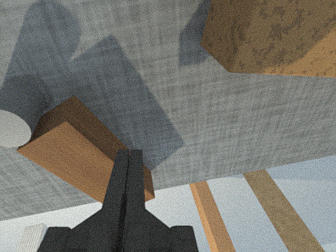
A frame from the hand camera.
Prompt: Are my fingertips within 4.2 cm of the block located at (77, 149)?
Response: yes

